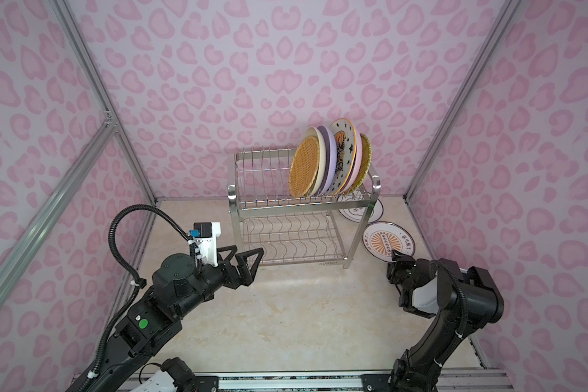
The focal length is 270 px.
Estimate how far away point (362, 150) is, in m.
0.69
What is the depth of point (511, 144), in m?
0.76
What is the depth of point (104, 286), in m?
0.93
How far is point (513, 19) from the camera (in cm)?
72.4
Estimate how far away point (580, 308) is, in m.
0.60
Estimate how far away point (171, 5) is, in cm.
73.4
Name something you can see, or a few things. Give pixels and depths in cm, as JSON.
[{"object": "purple shell-shaped plate", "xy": [331, 150], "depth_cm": 67.6}, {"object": "yellow woven plate", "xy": [367, 162], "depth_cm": 70.0}, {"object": "pink bear plate", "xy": [358, 164], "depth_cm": 68.0}, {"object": "white star cartoon plate", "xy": [344, 130], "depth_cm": 74.2}]
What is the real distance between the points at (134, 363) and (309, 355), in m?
0.54
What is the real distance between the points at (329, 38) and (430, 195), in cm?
74.3
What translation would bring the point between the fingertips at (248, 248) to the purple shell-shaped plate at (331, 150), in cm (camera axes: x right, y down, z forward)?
20.5, -24.1, 4.8
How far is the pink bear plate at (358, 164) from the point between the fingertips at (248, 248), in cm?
34.7
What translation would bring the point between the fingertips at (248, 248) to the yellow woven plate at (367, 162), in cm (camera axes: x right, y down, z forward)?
30.5, -21.8, 7.2
